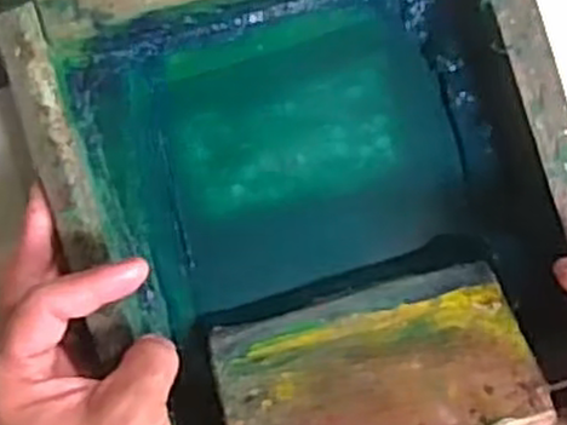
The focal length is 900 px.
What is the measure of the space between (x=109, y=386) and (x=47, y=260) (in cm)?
8.0

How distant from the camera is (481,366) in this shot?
0.413 metres

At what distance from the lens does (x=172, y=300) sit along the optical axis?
0.470 metres

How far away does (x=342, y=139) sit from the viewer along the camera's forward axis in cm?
47.5

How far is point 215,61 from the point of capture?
1.571 ft

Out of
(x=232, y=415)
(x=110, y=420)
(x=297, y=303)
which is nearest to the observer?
(x=110, y=420)

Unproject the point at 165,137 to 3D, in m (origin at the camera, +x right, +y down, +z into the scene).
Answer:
(-0.063, -0.040, 0.477)

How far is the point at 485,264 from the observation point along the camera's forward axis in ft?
1.482

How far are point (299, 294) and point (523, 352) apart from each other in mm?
116

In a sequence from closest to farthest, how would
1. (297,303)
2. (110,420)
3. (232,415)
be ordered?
1. (110,420)
2. (232,415)
3. (297,303)

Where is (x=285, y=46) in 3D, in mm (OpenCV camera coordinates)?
(1, -87, 480)

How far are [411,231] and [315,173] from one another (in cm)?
5.9

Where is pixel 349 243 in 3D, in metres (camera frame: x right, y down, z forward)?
(0.035, 0.017, 0.472)

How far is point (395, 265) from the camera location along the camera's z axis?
0.466 metres

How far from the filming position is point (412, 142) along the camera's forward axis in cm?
47.4

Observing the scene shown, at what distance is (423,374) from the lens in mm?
416

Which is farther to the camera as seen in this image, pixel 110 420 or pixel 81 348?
pixel 81 348

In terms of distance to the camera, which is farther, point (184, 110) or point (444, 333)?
point (184, 110)

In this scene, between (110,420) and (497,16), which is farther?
(497,16)

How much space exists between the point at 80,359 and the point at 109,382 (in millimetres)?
55

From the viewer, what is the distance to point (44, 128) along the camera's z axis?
43.5 cm

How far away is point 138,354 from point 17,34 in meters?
0.168

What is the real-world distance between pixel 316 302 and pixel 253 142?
91mm
